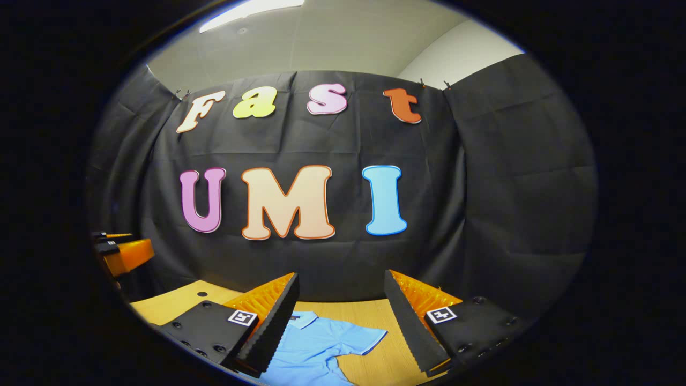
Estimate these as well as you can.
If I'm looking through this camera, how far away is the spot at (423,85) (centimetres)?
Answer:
89.1 cm.
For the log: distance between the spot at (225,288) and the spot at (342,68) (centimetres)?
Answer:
268.5 cm.
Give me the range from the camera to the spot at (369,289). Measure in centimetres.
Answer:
58.8 cm.
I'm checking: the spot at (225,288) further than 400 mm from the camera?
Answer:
Yes.
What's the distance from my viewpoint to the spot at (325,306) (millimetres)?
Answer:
545 mm.
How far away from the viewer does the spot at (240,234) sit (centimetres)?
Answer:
56.8 cm.
